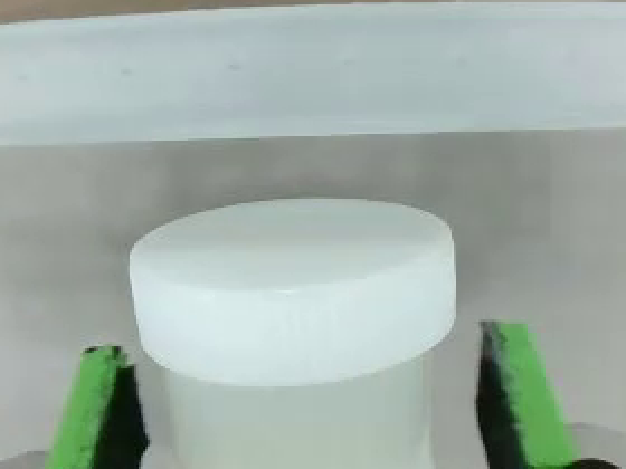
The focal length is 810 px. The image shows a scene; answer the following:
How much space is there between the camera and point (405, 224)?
5.27 inches

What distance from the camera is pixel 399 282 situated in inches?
4.67

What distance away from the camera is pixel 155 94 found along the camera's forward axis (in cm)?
7.1

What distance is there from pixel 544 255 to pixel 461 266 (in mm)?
18

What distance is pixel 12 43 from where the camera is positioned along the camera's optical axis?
0.232ft

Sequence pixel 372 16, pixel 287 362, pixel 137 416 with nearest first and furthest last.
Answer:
pixel 372 16 < pixel 287 362 < pixel 137 416

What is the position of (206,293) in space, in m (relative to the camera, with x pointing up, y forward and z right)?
(-0.009, 0.117, -0.015)

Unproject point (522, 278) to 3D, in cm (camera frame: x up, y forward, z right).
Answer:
(-0.9, 16.6, 4.4)

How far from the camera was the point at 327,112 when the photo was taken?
0.235 ft

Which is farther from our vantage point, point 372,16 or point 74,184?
point 74,184

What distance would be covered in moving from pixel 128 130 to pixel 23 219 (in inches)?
3.80

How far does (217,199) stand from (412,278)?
0.052 m

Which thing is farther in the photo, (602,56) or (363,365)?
(363,365)

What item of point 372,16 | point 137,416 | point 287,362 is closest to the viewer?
point 372,16

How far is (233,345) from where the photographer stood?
117 mm

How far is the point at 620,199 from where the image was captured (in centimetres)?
15.8

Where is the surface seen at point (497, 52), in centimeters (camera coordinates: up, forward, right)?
(1.6, 6.9, 1.6)

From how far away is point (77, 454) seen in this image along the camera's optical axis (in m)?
0.109

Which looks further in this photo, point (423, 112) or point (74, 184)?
point (74, 184)

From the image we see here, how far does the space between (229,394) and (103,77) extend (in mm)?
63

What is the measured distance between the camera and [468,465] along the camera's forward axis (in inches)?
7.38

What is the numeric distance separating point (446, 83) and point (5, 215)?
0.117 metres

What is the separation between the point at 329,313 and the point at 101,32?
0.058 meters
